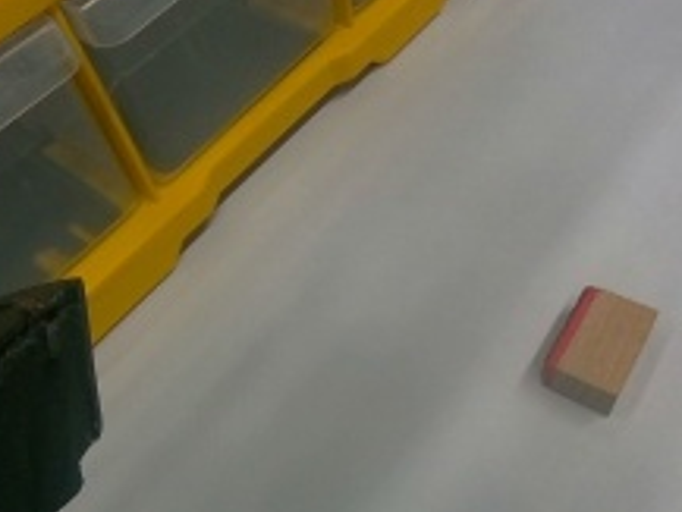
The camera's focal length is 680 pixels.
Q: The block at pixel (605, 347) and the point at (287, 249): which one is nearer to the camera? Reply in plain English.
A: The block at pixel (605, 347), by the look of it.
Q: Of the two, the point at (614, 240) and the point at (441, 39), which is closest to the camera? Reply in plain English.
A: Looks like the point at (614, 240).
Q: Based on this photo, what's the distance between the point at (476, 350) and the block at pixel (605, 347) (mm)? A rough figure will do. Reply in plain English.
A: Best guess: 43 mm.
Q: Range to the point at (567, 196) (mm)? A rough figure will do. Reply in plain English.
A: About 268 mm from the camera.
Q: Work out how far the point at (158, 504) is from the camera's viewpoint. (Unit: mm) A rough figure will do. Reply in plain English.
A: Its depth is about 216 mm.
Q: Work out how far the point at (476, 350) is from the camera's viewpoint. (Unit: mm) A rough figure will do. Reply in plain English.
A: I'd estimate 233 mm.
Q: Give the 3D distance separating the point at (441, 39) and the point at (158, 504). (Unit: mm) A rough figure will do. Reply in plain English.
A: 246 mm
Q: Say the depth of the point at (363, 494). (Unit: mm) A rough figure will do. Reply in plain English.
A: The point at (363, 494) sits about 209 mm away.
